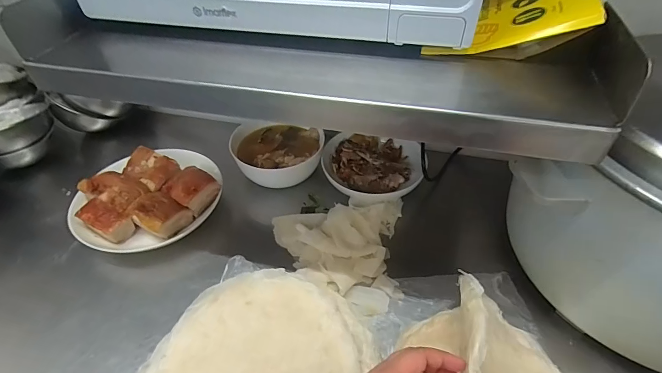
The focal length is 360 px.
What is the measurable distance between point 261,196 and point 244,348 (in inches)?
13.53

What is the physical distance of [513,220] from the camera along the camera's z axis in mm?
566

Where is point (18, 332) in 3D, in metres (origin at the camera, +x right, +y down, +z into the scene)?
(-0.450, 0.210, 0.518)

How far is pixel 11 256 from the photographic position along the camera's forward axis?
24.55 inches

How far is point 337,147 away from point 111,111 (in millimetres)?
524

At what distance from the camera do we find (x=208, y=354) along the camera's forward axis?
46.4cm

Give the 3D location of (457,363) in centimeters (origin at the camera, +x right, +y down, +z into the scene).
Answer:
(12.1, 16.8, 34.2)

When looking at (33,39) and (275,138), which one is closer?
(33,39)

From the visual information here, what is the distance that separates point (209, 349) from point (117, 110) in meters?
0.624

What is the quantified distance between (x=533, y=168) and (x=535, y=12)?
0.171 metres

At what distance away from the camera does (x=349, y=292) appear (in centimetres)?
54.7

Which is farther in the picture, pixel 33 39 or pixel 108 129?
pixel 108 129

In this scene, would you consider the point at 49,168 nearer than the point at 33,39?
No

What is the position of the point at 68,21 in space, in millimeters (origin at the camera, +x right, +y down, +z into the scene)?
(-295, -186, 405)

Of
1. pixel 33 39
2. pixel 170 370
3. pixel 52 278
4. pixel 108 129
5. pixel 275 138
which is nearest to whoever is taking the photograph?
pixel 33 39

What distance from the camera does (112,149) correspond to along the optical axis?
907mm

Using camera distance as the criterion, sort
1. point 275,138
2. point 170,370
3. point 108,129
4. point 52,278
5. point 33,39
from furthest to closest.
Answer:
point 108,129 → point 275,138 → point 52,278 → point 170,370 → point 33,39

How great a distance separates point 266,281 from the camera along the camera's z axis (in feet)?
1.759

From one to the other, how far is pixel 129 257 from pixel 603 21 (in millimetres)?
704

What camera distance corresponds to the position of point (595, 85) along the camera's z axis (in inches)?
12.34

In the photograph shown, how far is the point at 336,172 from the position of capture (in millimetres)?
714

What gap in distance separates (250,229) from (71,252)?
0.313 metres

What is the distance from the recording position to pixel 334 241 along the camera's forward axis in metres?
0.600
